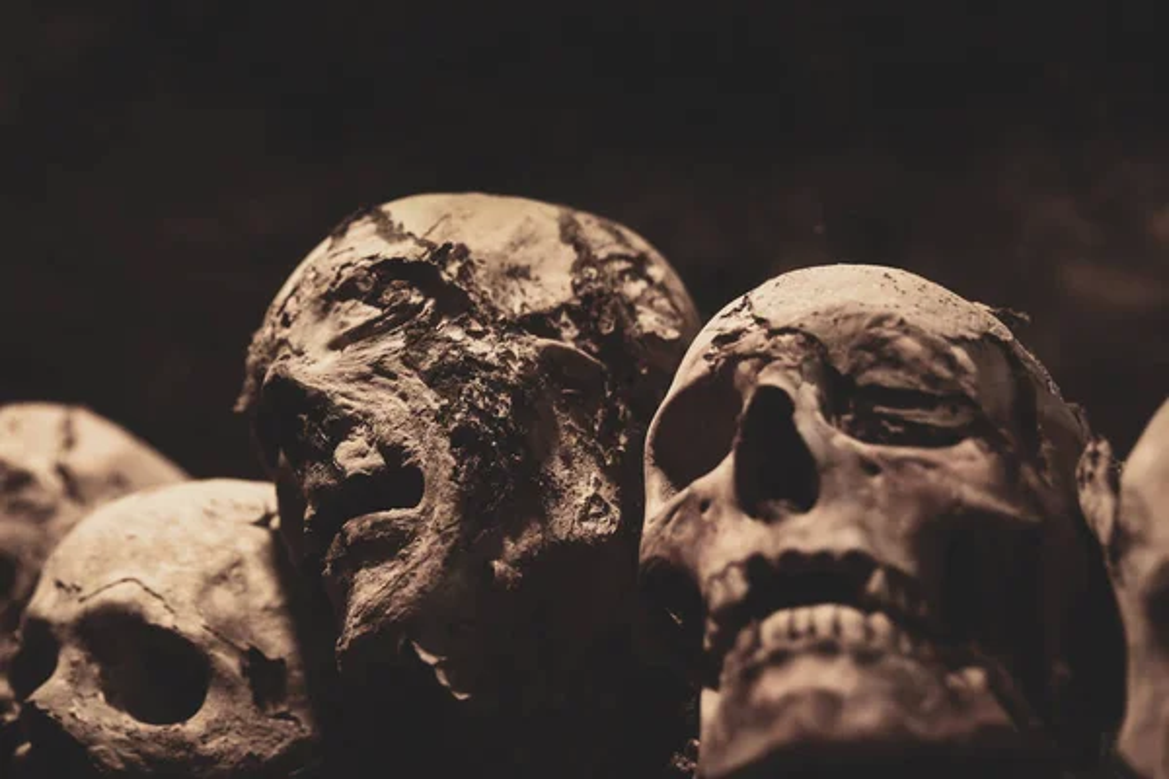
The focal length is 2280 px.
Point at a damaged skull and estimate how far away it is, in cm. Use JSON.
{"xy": [470, 433], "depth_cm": 84.3}
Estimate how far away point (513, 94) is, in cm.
112.6
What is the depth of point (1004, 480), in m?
0.72
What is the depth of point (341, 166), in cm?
118.7
